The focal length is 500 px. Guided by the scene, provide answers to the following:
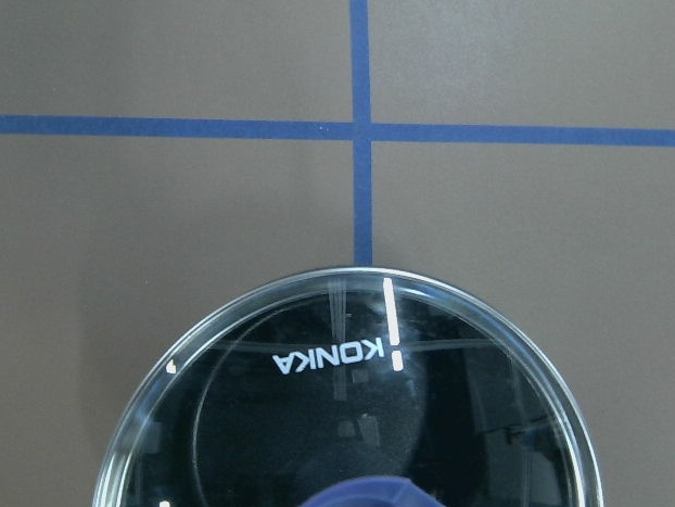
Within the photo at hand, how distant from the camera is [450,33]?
283 mm

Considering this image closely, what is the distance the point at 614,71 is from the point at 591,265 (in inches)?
4.47

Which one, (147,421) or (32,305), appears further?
(32,305)

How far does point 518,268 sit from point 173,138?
0.653 ft

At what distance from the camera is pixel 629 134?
0.287 m

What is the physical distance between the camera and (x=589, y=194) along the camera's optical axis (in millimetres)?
283

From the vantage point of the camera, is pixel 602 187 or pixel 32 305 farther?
pixel 602 187

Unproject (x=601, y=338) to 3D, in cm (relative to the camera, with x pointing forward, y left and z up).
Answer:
(27.8, -14.6, -4.7)

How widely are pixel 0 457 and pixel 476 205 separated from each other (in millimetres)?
278

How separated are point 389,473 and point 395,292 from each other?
0.265 feet

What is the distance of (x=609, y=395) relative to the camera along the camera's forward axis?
0.276 m

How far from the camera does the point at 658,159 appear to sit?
287 mm

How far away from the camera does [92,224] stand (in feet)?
0.858

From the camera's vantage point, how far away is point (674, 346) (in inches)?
11.04

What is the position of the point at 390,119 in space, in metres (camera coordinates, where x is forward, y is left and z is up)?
(0.277, -0.029, 0.073)

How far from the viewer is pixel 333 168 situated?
273mm

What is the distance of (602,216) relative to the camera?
0.282 m

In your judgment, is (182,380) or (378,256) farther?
(378,256)

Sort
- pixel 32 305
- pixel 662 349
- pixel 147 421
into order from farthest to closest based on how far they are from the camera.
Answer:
1. pixel 662 349
2. pixel 32 305
3. pixel 147 421

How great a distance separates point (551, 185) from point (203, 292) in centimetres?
19.9

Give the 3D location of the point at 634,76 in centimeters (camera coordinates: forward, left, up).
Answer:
(28.9, -17.1, 10.2)

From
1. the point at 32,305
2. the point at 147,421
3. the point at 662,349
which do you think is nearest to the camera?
the point at 147,421

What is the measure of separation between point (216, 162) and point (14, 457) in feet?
0.590
